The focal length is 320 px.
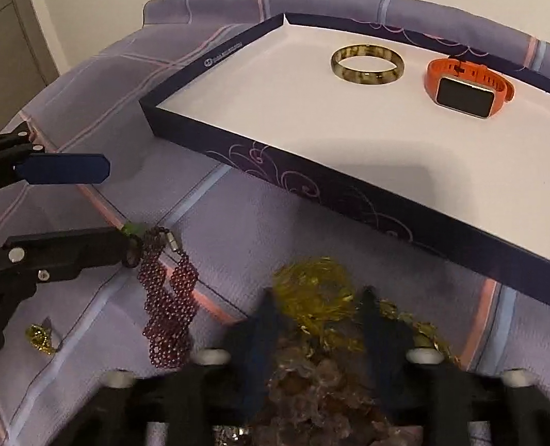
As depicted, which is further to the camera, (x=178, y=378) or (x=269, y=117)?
(x=269, y=117)

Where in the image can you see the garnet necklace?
(166, 291)

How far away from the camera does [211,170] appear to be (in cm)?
19.5

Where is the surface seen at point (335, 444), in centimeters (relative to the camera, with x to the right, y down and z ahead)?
(1.9, 7.9, 9.1)

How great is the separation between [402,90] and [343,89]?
0.046 m

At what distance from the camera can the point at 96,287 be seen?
0.156 metres

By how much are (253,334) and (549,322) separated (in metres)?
0.135

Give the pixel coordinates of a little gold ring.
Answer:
(39,339)

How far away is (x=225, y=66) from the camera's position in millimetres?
257

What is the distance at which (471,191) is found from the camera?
15.2 centimetres

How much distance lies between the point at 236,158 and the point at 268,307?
0.101 meters

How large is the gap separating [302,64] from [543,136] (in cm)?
21.1

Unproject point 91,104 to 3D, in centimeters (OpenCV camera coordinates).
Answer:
(-20.8, -12.8, 29.2)

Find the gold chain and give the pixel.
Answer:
(313, 291)

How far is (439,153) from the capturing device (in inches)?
6.76

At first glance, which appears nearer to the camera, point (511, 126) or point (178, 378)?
point (178, 378)

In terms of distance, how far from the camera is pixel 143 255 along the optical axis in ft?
0.536

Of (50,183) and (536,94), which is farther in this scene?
(536,94)

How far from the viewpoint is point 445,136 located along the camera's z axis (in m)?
0.179

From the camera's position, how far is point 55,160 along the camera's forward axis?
14.9 centimetres

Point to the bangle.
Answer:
(366, 64)
